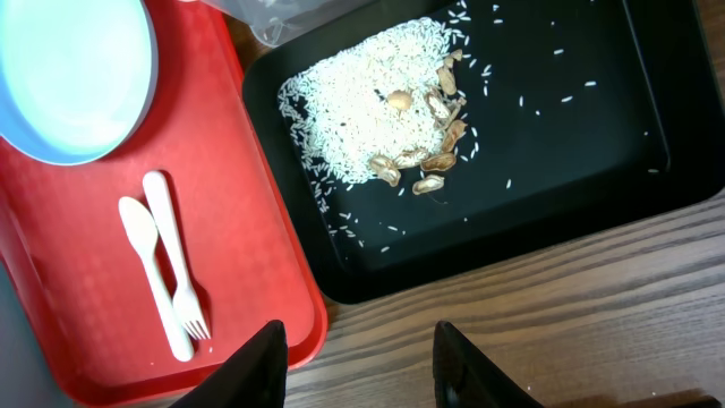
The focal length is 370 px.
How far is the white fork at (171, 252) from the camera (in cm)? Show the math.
True size ~ 15.7 cm
Opposite edges: (150, 173), (196, 339)
Size in the image = sqrt((196 - 150)**2 + (339 - 173)**2) = 172 px
Distance from the camera = focal length * true size / size in the image = 370 * 15.7 / 172 = 33.8 cm
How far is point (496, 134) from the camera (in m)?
0.26
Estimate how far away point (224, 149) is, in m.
0.31
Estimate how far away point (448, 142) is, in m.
0.27
